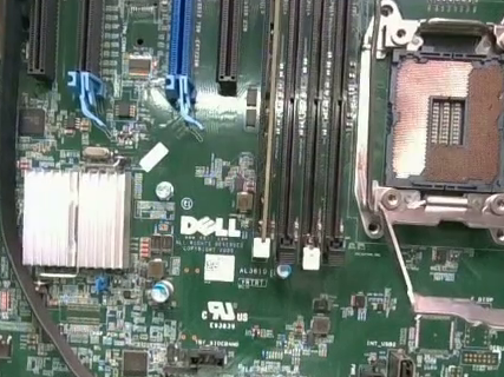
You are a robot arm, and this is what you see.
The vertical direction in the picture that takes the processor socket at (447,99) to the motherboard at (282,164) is down.
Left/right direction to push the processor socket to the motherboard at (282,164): left.
